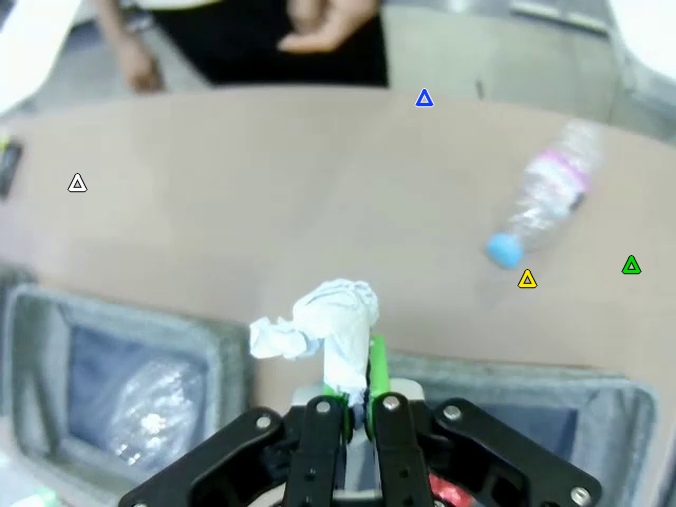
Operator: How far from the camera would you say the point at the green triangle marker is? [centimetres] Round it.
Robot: The depth is 31 centimeters.
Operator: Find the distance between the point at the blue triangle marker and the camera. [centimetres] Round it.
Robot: The depth is 38 centimeters.
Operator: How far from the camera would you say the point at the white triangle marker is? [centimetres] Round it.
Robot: Its depth is about 45 centimeters.
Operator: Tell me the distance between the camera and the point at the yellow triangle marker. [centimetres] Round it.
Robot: 33 centimeters from the camera.
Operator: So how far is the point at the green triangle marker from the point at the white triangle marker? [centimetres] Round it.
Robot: Just about 68 centimeters.
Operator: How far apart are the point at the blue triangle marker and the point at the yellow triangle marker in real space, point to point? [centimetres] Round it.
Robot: Just about 21 centimeters.
